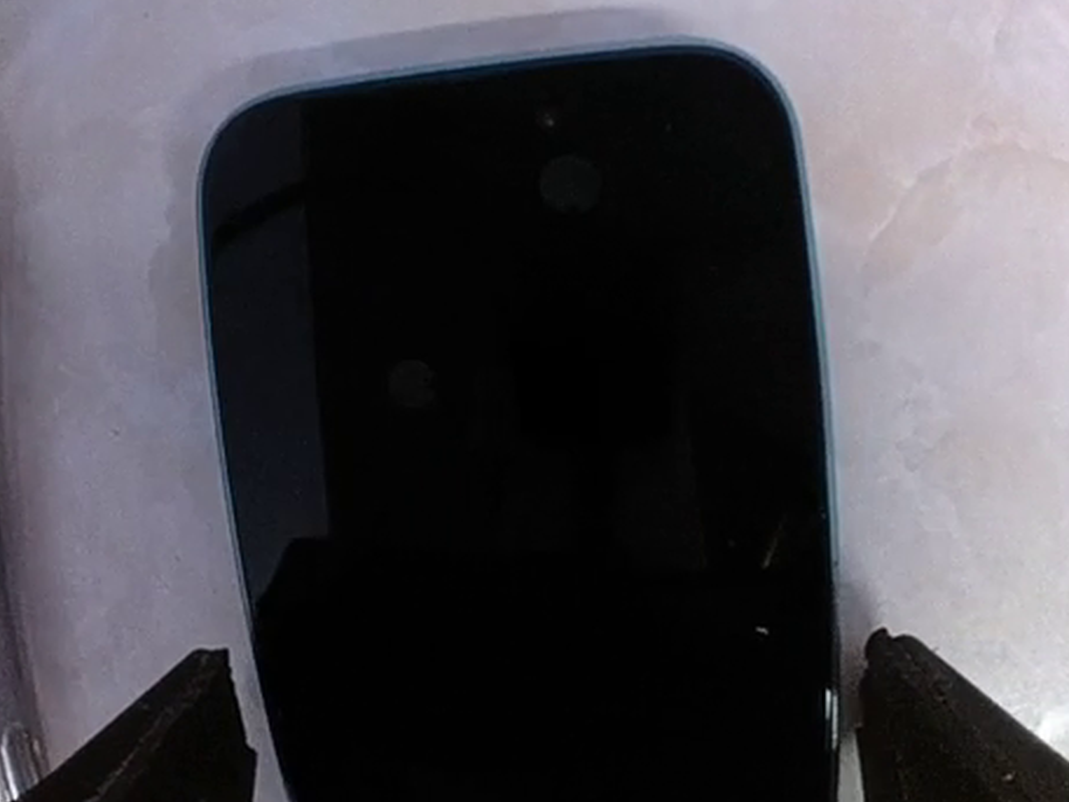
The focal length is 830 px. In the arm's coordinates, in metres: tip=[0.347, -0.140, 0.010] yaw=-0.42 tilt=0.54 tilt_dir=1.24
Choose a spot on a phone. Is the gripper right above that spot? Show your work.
Phone: at (518, 337)
Where the gripper would land: (553, 695)
Offset right in the image ≈ -0.003 m
Offset up in the image ≈ 0.045 m
Image right, in the arm's axes = (cos(yaw), sin(yaw)) = (cos(-0.42), sin(-0.42)) = (0.913, -0.408)
Image up, in the arm's axes = (-sin(yaw), cos(yaw)) = (0.408, 0.913)
Move = offset right × image right + offset up × image up = -0.003 × (0.913, -0.408) + 0.045 × (0.408, 0.913) = (0.016, 0.042) m
Target = tip + move = (0.347, -0.140) + (0.016, 0.042) = (0.363, -0.098) m
Length of the move = √(0.016² + 0.042²) = 0.045 m
Lined up (within 0.02 m)? 0.045 ≥ 0.02, so no
